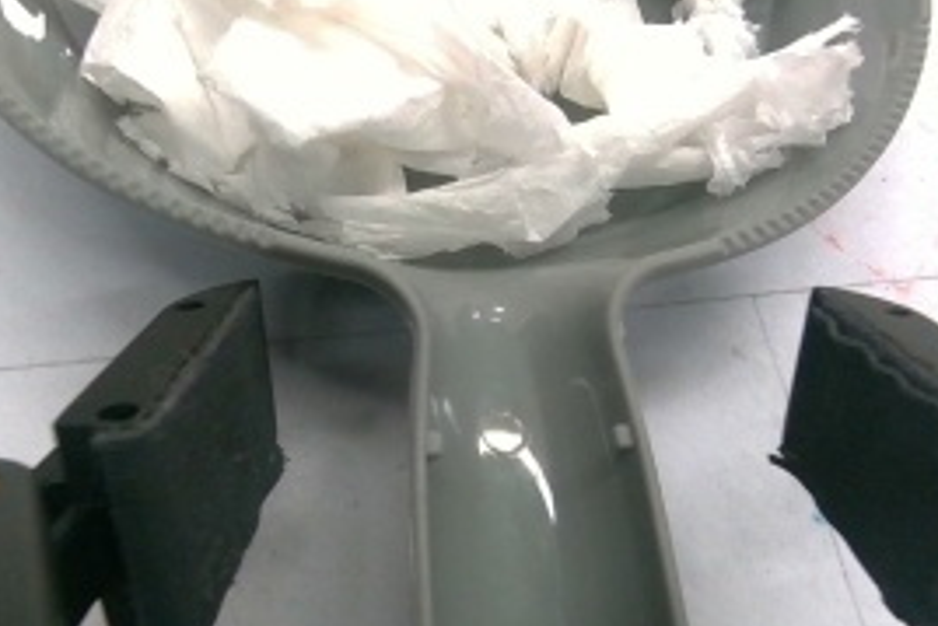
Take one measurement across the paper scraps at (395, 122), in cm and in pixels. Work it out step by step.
Physical size ≈ 10.5 cm
Endpoints: (120, 122), (848, 122)
Size in pixels = 848 − 120 = 728 px
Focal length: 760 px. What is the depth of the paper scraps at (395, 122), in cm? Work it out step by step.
Depth = focal length × physical size ÷ size in pixels = 760 × 10.5 ÷ 728 = 11.0 cm
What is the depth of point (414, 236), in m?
0.11
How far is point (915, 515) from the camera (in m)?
0.08
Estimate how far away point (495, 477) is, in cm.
8.8
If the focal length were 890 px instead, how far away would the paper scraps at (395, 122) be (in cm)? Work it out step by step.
Depth = focal length × physical size ÷ size in pixels = 890 × 10.5 ÷ 728 = 12.8 cm
